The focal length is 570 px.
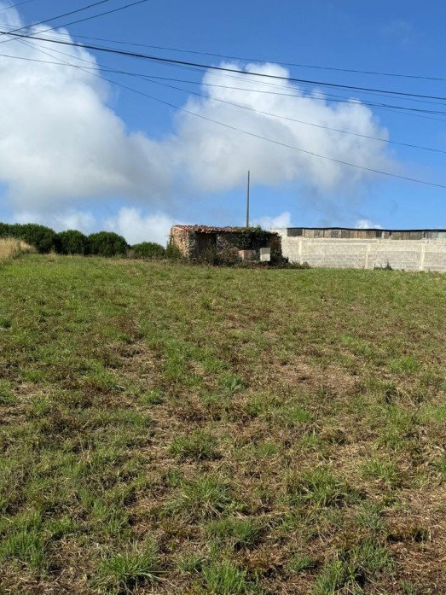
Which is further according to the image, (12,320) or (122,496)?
(12,320)

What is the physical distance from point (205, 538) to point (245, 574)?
1.53 ft

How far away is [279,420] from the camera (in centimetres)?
554

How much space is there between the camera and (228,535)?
3.57 meters

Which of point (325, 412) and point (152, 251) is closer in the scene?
point (325, 412)

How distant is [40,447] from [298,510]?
2329 millimetres

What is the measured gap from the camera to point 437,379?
700cm

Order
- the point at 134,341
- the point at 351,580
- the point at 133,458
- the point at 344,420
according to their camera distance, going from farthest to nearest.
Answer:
the point at 134,341 → the point at 344,420 → the point at 133,458 → the point at 351,580

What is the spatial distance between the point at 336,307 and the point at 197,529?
948 centimetres

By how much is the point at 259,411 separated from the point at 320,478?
1.58 meters

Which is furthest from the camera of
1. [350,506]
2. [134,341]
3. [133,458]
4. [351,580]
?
[134,341]

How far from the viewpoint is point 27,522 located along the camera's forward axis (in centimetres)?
371

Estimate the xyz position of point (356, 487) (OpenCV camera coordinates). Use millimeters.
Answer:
(1008, 1434, 4184)

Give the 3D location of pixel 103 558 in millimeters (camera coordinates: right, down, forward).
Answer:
(-718, 1570, 3350)

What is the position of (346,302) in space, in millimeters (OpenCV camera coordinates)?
(2936, 137, 13486)

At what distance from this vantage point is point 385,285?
17.2 meters

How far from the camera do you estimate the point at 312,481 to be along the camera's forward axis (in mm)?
4233

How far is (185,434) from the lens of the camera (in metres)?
5.18

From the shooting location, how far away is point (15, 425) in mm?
5288

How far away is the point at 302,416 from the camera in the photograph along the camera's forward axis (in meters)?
5.61

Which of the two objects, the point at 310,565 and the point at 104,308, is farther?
the point at 104,308

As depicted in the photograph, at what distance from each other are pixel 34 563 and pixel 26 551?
0.53 feet

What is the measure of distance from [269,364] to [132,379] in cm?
190
